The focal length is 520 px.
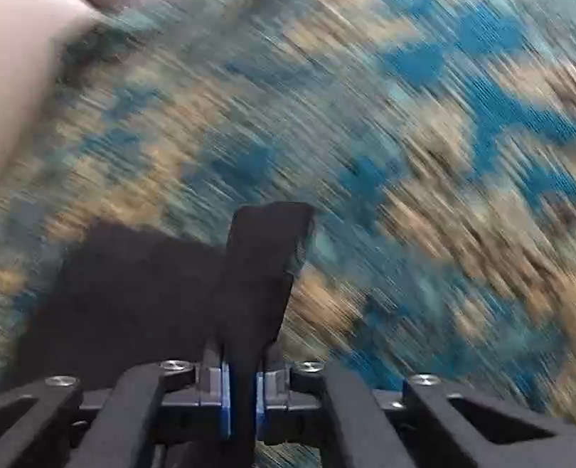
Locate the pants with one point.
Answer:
(257, 277)

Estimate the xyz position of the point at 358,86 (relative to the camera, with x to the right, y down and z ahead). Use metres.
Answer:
(0.033, -0.068, 0.241)

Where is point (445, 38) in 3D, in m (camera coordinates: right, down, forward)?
(0.076, -0.091, 0.231)

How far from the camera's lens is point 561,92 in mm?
188

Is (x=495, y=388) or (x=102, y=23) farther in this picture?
(x=102, y=23)

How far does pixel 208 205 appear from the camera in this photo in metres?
0.248

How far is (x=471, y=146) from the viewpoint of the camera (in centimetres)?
19.6

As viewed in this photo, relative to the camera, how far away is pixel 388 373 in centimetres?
17.2

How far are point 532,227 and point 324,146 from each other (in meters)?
0.098

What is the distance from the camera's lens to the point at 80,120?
394mm

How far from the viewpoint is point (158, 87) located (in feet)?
1.135

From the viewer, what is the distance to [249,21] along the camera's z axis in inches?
13.07

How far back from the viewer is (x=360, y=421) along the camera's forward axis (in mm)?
77

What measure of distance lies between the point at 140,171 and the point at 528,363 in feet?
0.747

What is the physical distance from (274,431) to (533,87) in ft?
0.565

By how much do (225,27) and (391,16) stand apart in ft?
0.434

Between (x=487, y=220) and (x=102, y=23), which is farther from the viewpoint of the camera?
(x=102, y=23)

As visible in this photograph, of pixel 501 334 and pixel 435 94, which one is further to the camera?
pixel 435 94
